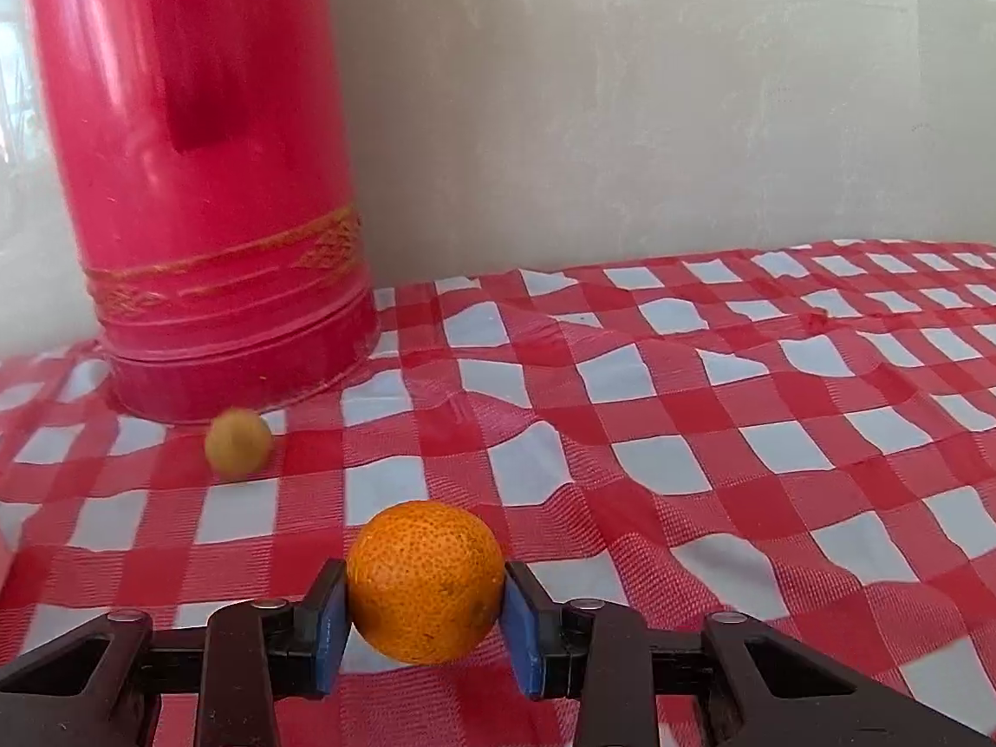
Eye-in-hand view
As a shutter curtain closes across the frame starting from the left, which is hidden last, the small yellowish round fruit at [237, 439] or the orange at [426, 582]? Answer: the orange
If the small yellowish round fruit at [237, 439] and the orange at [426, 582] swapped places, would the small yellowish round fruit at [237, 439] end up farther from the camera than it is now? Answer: no
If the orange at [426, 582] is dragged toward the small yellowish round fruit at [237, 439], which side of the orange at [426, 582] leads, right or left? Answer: left
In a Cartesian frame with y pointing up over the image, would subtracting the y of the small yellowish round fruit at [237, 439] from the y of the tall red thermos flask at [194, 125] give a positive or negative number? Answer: positive
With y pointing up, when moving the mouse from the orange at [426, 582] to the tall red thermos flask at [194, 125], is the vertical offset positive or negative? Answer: positive
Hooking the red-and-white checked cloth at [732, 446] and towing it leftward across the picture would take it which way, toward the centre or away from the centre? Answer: toward the centre
